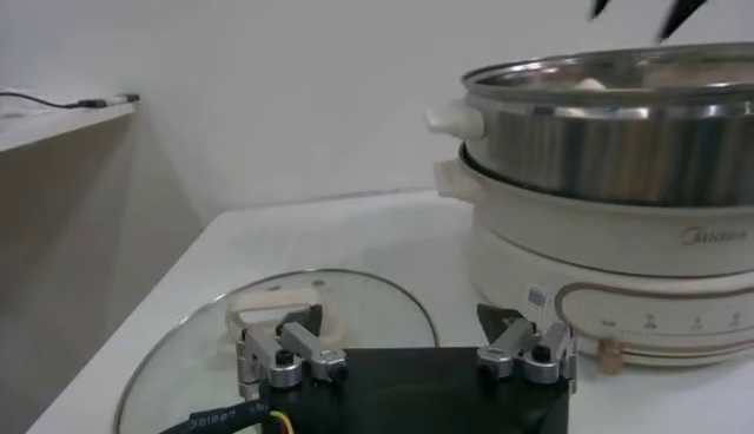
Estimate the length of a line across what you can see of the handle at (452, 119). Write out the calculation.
Actual span: about 5.0 cm
Edges: (425, 119), (482, 119)
Span in the image = 482 - 425 = 57 px
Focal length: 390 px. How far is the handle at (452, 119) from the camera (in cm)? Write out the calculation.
Depth = focal length * actual span / span in the image = 390 * 5.0 / 57 = 34.2 cm
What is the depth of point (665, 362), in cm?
29.4
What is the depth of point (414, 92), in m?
0.642
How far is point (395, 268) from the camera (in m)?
0.487
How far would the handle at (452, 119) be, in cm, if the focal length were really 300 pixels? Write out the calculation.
Depth = focal length * actual span / span in the image = 300 * 5.0 / 57 = 26.3 cm
